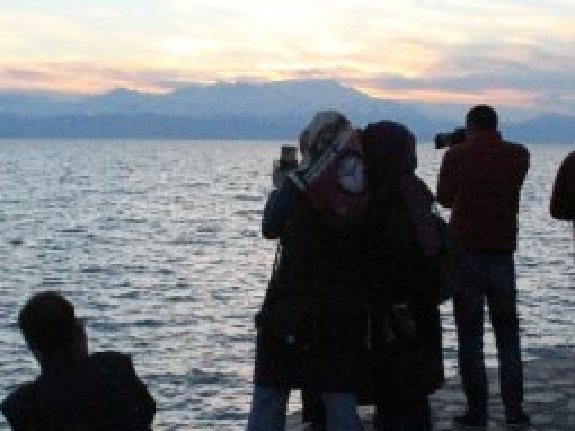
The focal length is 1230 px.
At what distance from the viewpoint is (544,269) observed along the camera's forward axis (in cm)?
3779

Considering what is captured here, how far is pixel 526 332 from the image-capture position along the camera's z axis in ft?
75.7

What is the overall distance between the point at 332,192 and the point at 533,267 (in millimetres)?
33253

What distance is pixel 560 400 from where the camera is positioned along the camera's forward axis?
948 centimetres

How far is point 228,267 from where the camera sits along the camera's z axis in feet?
123

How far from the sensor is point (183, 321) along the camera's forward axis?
2441cm

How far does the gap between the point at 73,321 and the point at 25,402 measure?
43cm

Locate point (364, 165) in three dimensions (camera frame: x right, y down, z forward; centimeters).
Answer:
(39, -25, 635)

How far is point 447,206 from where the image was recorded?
8.50 m

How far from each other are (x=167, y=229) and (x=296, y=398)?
41.7 meters

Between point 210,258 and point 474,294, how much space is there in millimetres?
32177

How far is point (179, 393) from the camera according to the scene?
16.4 m

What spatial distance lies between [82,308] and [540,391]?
18.1 meters

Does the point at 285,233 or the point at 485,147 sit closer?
the point at 285,233

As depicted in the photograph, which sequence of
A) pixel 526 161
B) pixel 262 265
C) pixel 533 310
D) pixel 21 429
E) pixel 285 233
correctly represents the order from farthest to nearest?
1. pixel 262 265
2. pixel 533 310
3. pixel 526 161
4. pixel 285 233
5. pixel 21 429

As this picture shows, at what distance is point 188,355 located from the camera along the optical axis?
19.9 metres

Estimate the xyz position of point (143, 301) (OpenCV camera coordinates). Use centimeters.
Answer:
(-331, 197, 2798)

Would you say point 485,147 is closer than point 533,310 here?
Yes

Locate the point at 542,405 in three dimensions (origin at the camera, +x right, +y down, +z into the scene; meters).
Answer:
(1.92, 1.43, 9.33)

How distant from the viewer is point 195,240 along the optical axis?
4831 centimetres

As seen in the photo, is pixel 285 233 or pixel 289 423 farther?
pixel 289 423

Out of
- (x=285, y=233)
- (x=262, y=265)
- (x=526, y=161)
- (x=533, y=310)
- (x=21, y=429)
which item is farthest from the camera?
(x=262, y=265)

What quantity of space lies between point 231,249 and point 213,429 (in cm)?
3094
